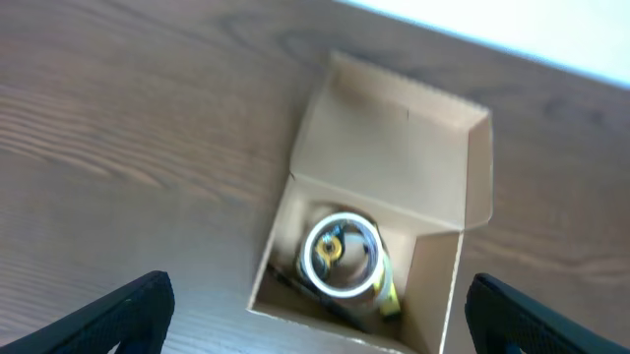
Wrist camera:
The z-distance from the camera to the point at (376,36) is 49cm.
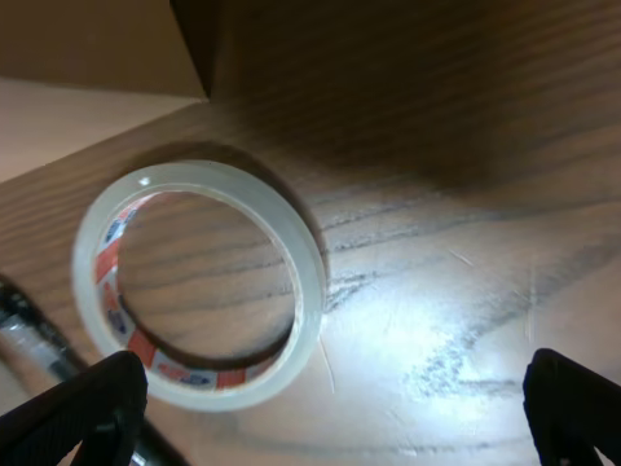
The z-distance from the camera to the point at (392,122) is 13cm.
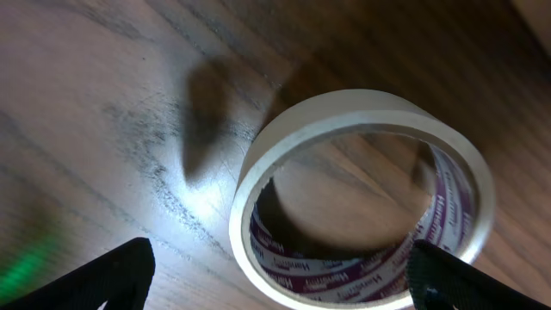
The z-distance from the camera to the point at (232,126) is 10cm.
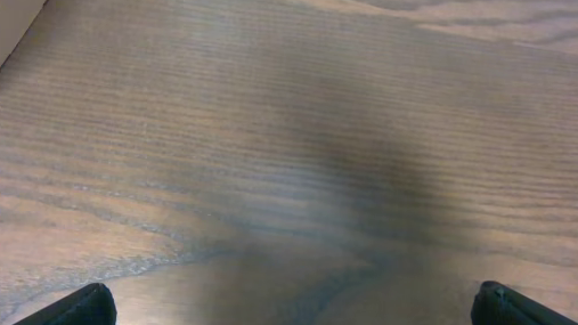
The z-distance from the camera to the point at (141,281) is 18cm.
